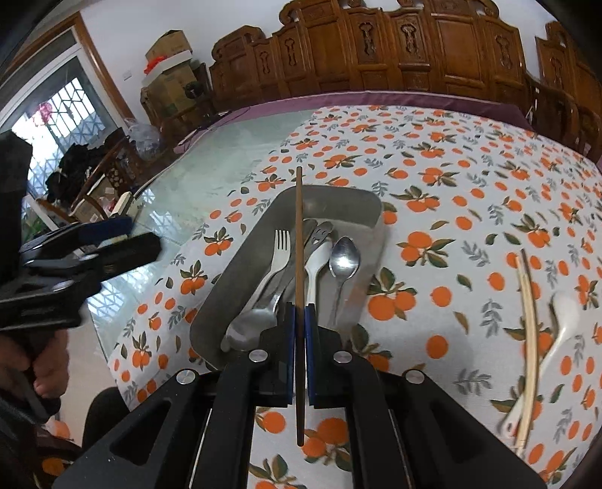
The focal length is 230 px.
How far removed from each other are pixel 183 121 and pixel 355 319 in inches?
73.06

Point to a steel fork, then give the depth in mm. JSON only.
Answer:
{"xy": [280, 248], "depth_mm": 268}

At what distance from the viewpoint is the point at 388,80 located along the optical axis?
856 mm

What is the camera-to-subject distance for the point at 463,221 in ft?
0.726

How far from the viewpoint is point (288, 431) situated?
15.5 centimetres

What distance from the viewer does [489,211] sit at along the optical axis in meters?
0.216

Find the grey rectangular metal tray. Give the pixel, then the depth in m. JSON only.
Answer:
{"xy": [341, 199], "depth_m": 0.248}

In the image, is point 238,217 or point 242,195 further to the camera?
point 242,195

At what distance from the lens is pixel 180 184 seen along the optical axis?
0.569 meters

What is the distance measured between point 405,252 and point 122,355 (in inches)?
16.59

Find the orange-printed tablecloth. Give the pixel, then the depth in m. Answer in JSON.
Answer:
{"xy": [470, 169], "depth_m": 0.267}

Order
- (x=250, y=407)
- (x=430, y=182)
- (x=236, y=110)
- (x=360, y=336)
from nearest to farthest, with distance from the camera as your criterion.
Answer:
(x=250, y=407)
(x=360, y=336)
(x=430, y=182)
(x=236, y=110)

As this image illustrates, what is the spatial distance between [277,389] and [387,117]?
0.554m

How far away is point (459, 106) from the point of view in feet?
2.051

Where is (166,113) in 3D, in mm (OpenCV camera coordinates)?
(-1089, -1146, 1401)

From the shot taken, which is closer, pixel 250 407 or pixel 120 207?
pixel 250 407

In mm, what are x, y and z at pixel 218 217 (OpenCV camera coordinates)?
(-138, -63, 378)

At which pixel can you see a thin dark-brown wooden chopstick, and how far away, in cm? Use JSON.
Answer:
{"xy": [299, 241], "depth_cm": 15.4}

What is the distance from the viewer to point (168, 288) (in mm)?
311

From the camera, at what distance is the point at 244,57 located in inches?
45.64

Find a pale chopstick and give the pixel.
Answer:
(530, 331)
